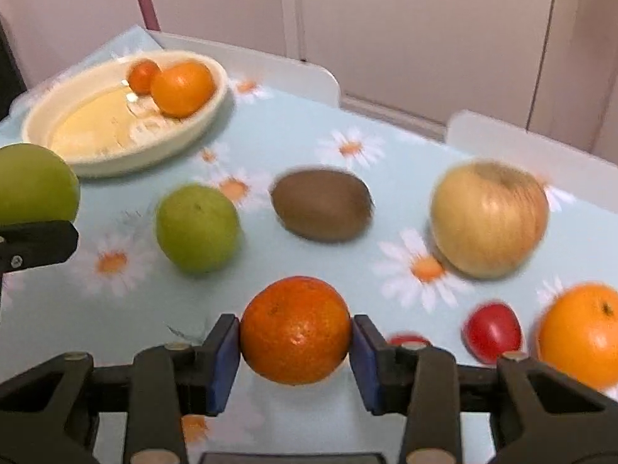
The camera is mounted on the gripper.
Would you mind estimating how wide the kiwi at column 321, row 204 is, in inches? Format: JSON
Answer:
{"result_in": 2.5}
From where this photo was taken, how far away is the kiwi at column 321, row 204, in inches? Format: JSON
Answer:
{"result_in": 11.2}
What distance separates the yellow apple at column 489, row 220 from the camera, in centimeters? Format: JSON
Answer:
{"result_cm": 23.3}
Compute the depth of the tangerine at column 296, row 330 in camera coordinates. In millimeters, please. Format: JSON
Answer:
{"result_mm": 127}
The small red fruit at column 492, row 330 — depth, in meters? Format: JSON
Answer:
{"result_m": 0.217}
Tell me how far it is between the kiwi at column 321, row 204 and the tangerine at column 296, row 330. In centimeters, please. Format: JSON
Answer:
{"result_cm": 16.2}
